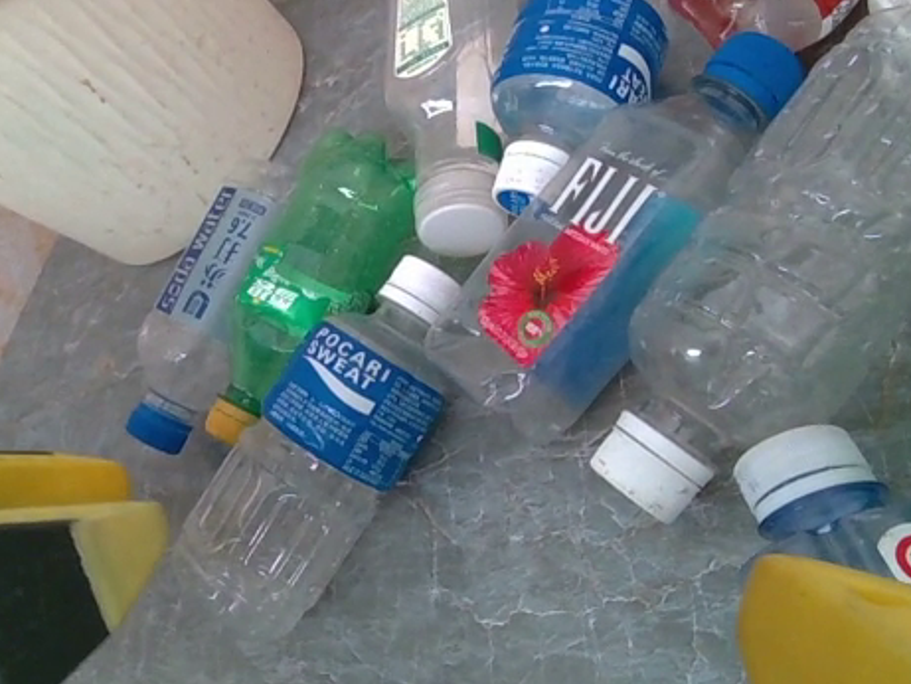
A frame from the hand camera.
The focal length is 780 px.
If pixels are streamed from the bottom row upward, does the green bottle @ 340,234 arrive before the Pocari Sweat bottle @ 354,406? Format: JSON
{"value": "no"}
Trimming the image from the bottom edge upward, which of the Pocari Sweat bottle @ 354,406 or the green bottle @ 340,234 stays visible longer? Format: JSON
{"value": "the green bottle"}
